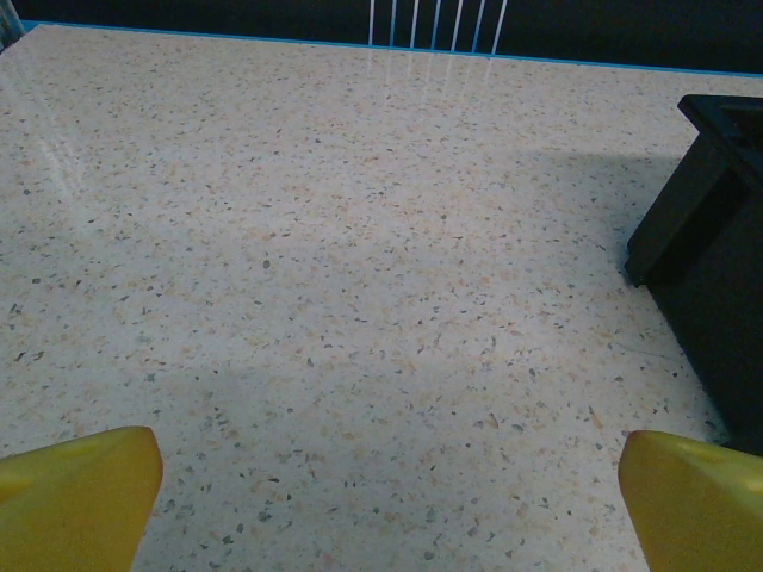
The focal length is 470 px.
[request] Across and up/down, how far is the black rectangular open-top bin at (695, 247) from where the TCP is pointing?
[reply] 127 millimetres to the right, 0 millimetres up
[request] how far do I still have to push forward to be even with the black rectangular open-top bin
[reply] 111 millimetres
